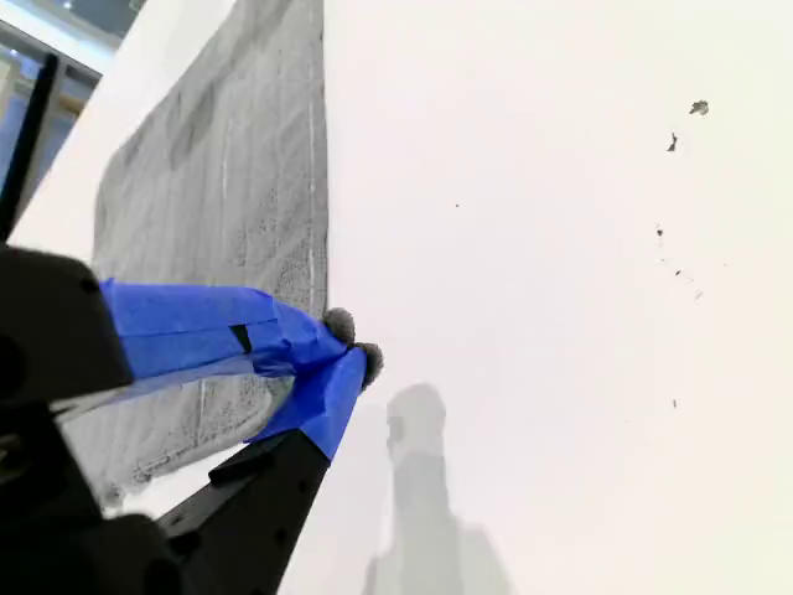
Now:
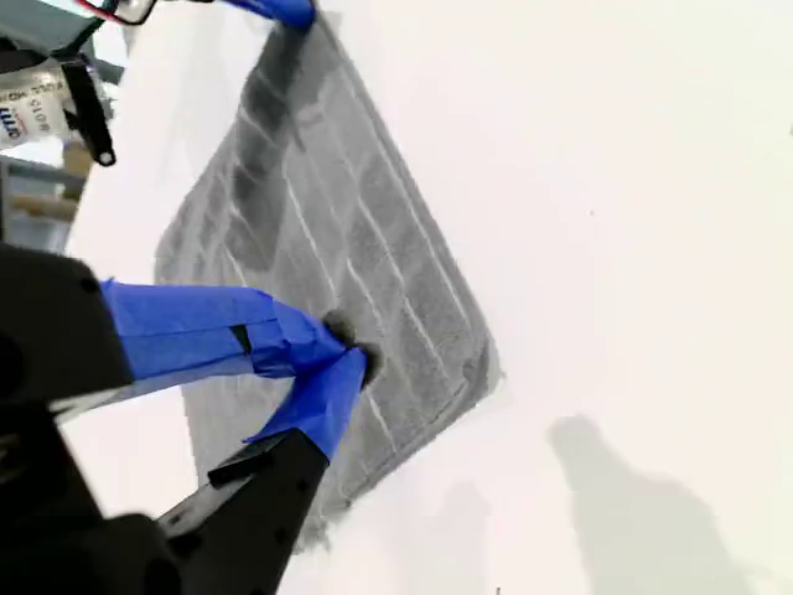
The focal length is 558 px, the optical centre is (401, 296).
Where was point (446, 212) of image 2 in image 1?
[331, 174]
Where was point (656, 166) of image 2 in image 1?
[518, 163]
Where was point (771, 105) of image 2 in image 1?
[648, 112]
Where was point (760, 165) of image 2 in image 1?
[614, 181]
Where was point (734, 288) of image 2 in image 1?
[542, 322]
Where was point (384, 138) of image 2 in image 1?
[311, 85]
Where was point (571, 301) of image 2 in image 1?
[397, 299]
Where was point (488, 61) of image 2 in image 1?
[418, 19]
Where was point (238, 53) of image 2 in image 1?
out of view
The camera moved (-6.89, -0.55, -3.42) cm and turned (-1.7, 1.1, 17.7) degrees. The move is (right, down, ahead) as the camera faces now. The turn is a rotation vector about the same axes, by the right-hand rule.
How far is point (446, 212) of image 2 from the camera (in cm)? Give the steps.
Same point in image 1: (331, 174)
Lens distortion: small
Without the rotation = (331, 174) rotated by (1.7, -1.1, -17.7) degrees = (283, 185)
Parallax in x = 283 - 446 = -163 px
Pixels from centre = 283 - 401 = -118 px
Depth = (focal length × move right - pixels from centre × move ahead) / parallax = (558 × (-6.89) - (-118) × (-3.42)) / (-163) = (-3844.62 - 403.56) / (-163) = -4248.18 / (-163) = 26.1 cm
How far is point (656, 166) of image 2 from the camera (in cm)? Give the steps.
Same point in image 1: (518, 163)
Lens distortion: small
Without the rotation = (518, 163) rotated by (1.7, -1.1, -17.7) degrees = (459, 118)
Parallax in x = 459 - 656 = -197 px
Pixels from centre = 459 - 401 = 58 px
Depth = (focal length × move right - pixels from centre × move ahead) / parallax = (558 × (-6.89) - 58 × (-3.42)) / (-197) = (-3844.62 - (-198.36)) / (-197) = -3646.26 / (-197) = 18.5 cm
